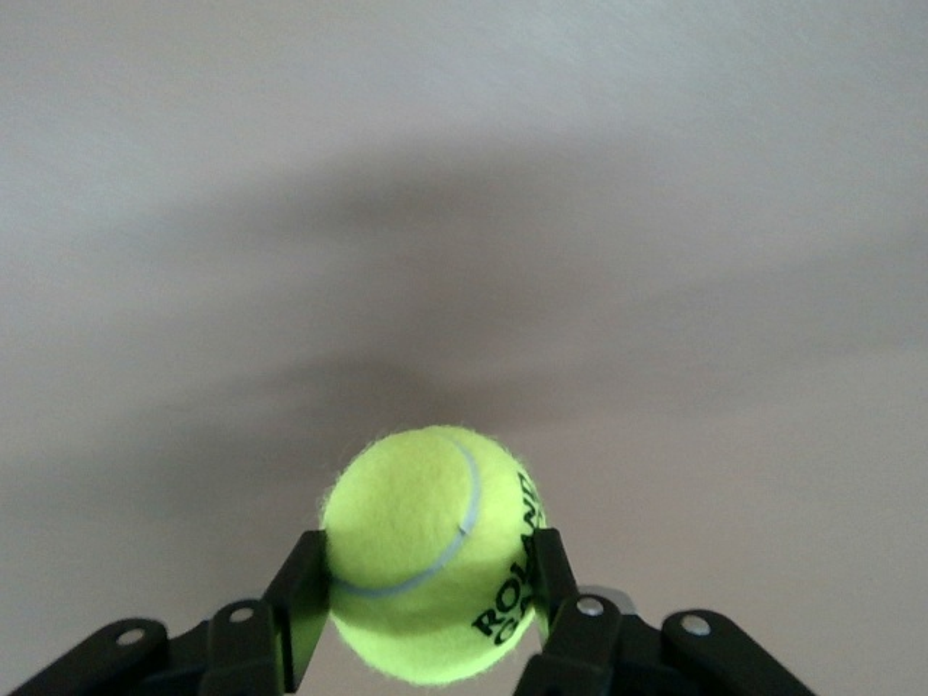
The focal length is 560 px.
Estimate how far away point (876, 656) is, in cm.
34.4
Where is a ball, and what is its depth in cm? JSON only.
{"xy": [432, 514], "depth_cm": 14.2}
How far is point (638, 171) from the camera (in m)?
0.237
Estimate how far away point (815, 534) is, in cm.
30.9
